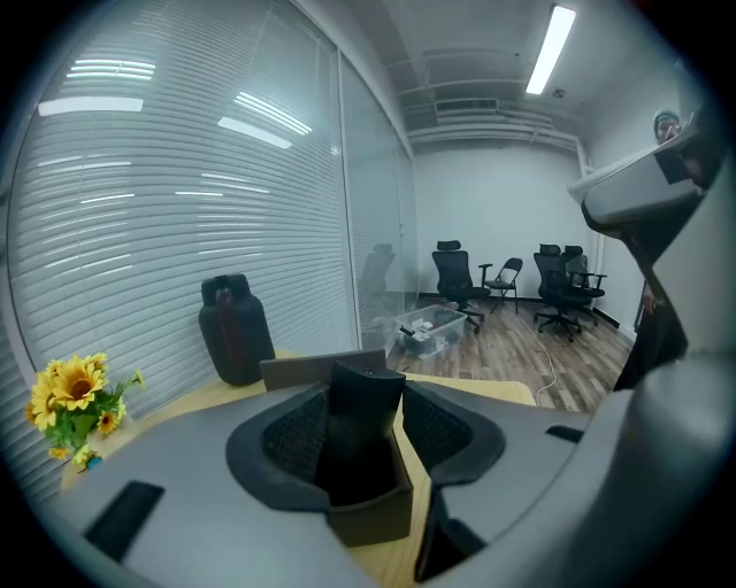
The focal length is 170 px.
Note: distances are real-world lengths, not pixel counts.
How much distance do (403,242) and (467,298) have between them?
0.96 meters

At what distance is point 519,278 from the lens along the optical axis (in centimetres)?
235.7

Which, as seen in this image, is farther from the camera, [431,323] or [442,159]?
[442,159]

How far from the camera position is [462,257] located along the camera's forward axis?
216.5 cm

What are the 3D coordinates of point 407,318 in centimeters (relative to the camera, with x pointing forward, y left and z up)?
(170.9, -40.5, -22.5)

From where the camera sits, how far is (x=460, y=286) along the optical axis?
2153 millimetres

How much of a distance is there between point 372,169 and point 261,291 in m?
1.14

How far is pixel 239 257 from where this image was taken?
0.39 meters

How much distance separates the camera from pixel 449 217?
2.56 metres

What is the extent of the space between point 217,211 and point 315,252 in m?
0.38

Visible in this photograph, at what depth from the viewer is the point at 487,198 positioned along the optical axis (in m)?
2.25

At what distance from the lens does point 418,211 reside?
8.859 feet

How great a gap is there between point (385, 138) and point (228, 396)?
2061 mm

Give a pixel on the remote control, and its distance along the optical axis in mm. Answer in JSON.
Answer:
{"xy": [365, 416], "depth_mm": 86}

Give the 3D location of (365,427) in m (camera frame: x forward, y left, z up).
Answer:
(0.087, 0.001, -0.077)

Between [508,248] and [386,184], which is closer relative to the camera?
[386,184]

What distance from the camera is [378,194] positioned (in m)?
1.21

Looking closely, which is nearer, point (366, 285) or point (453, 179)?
point (366, 285)
